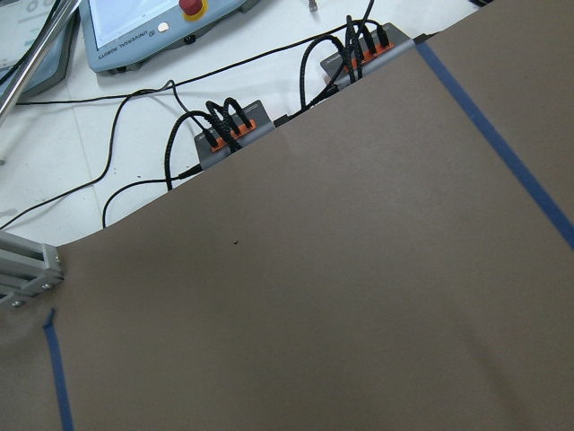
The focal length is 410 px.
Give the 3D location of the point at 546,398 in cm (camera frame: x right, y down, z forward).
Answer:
(16.5, 11.7, 26.3)

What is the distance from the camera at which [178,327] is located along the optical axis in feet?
1.11

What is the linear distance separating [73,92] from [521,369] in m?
0.64

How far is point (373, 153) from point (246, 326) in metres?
0.17

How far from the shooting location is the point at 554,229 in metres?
0.29

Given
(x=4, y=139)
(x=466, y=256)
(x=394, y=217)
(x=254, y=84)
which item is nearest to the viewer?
(x=466, y=256)

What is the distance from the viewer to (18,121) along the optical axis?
0.61 metres

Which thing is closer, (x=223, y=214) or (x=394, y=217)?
(x=394, y=217)

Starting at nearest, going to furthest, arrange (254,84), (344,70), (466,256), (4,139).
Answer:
(466,256) → (344,70) → (254,84) → (4,139)

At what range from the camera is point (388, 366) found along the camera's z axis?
0.29 m

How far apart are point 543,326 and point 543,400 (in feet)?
0.15

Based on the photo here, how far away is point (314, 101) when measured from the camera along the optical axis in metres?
0.42

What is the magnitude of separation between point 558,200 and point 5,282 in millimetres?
466

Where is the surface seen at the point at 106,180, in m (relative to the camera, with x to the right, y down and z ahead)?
(-0.233, -0.044, 0.530)

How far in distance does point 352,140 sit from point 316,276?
4.70 inches

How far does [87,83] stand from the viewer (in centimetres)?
60.1

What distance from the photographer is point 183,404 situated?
0.32 metres

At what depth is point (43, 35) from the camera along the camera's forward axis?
586 millimetres

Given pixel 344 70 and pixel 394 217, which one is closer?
pixel 394 217

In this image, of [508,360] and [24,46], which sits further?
[24,46]

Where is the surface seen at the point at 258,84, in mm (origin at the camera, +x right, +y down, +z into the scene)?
(-36, -158, 508)

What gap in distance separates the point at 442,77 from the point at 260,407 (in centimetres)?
30.1

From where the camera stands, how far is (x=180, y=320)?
34.2 cm
